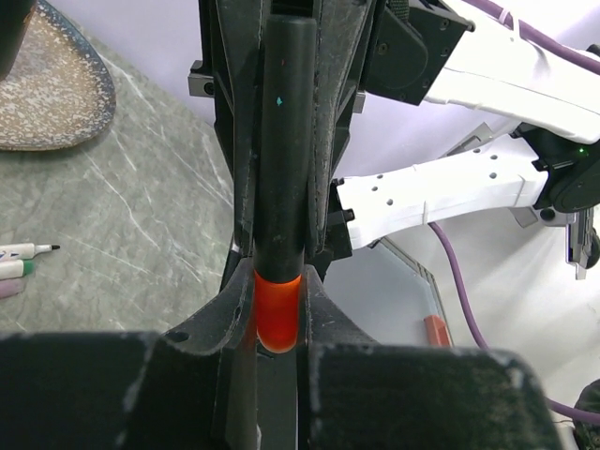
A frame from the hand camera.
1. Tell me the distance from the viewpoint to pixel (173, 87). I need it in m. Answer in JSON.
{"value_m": 0.570}
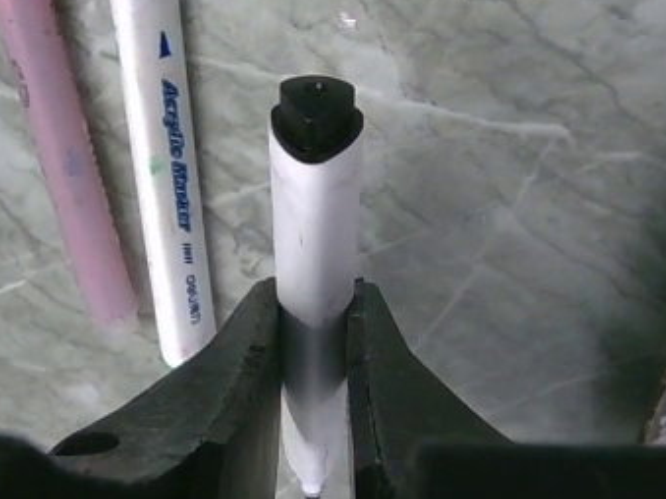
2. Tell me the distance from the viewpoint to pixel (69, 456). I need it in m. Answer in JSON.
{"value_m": 0.070}
